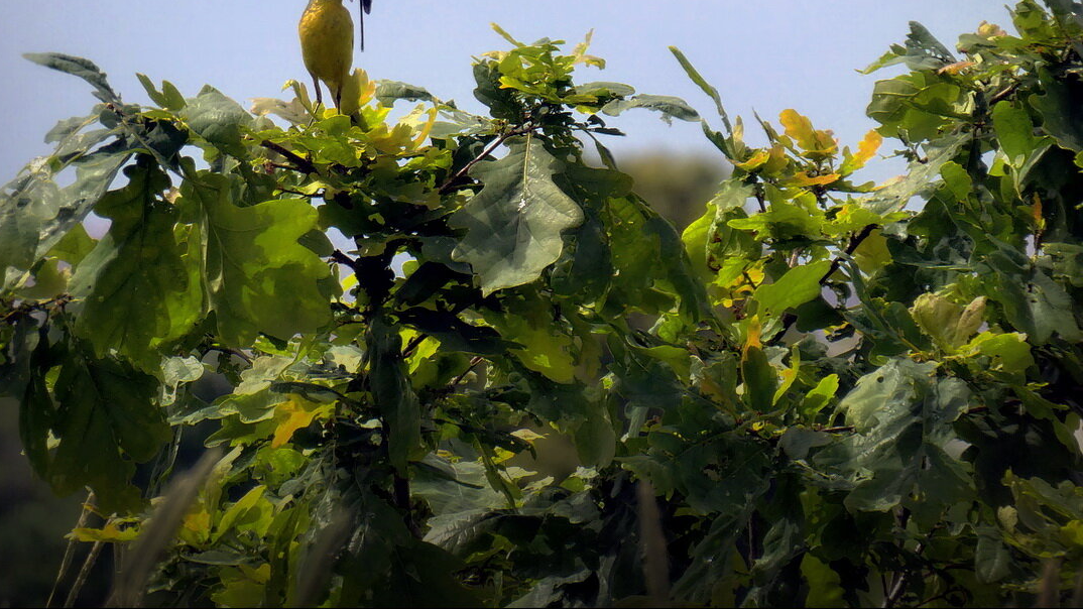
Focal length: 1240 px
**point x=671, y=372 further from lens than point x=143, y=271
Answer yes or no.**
Yes

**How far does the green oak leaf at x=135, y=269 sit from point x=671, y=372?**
The distance is about 38 centimeters.

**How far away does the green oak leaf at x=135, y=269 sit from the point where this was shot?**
It's 76 centimeters away.

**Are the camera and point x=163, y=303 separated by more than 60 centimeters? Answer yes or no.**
Yes

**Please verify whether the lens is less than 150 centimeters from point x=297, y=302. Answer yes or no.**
Yes

